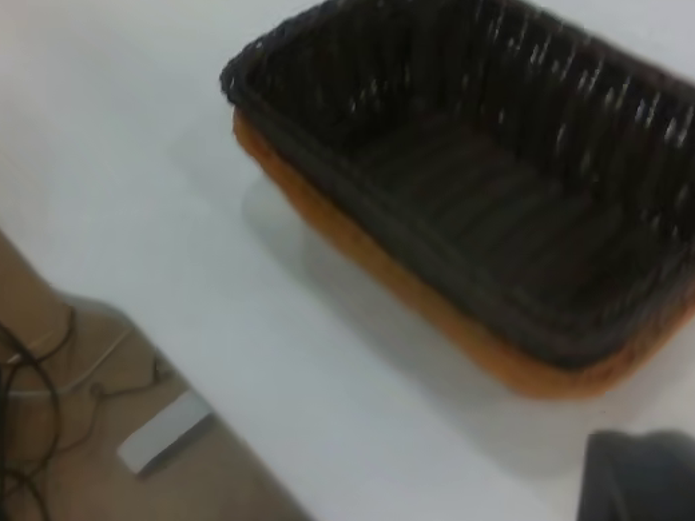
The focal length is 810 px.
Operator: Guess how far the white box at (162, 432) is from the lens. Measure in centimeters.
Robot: 134.6
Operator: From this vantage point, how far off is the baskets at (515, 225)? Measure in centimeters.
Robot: 55.8
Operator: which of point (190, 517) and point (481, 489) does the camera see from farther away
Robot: point (190, 517)
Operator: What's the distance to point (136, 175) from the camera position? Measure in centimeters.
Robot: 62.2
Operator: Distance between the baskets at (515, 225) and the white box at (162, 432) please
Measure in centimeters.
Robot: 94.6
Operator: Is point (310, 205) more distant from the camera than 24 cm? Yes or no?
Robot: yes
